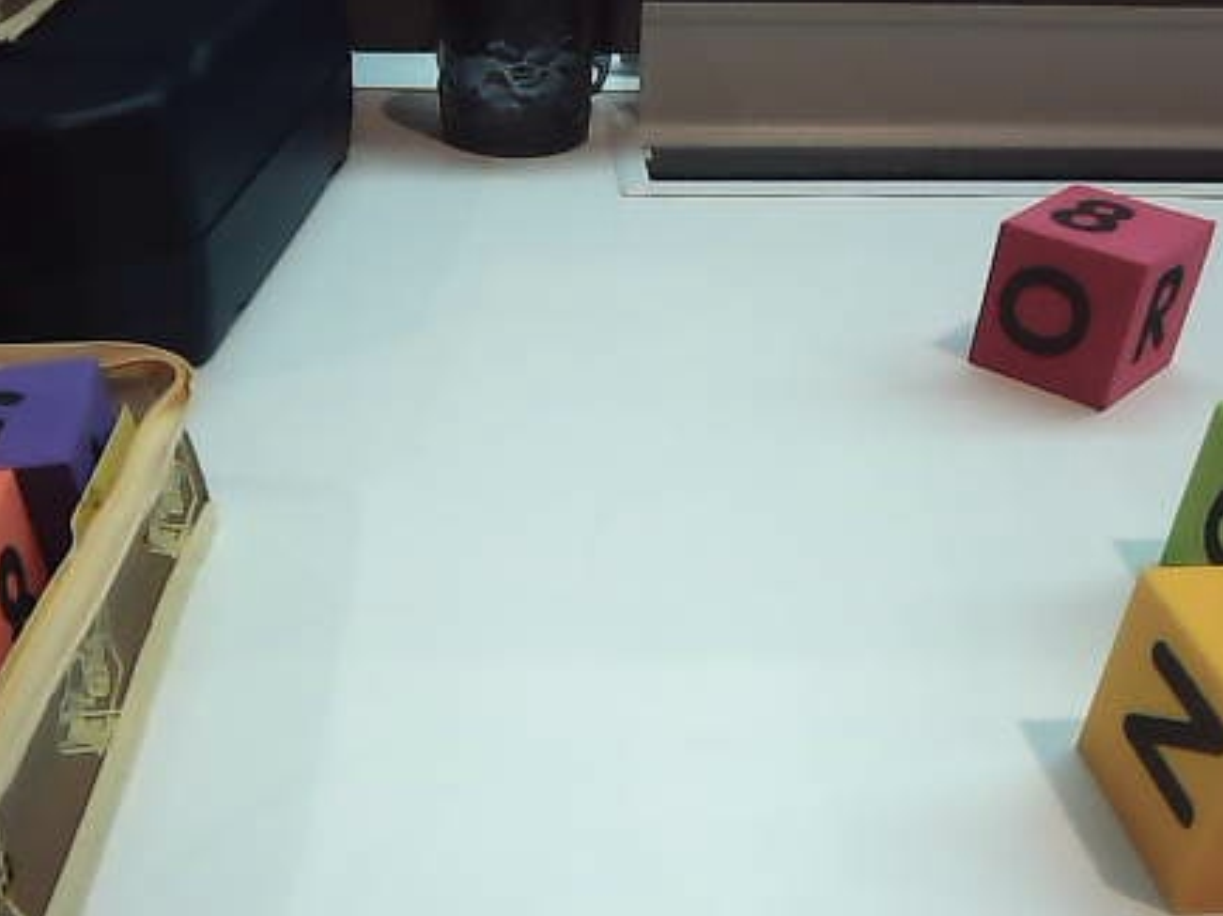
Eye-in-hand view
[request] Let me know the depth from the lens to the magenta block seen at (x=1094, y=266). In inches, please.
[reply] Looks like 15.9 inches.
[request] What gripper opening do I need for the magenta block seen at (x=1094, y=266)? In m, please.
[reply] I'd put it at 0.067 metres.
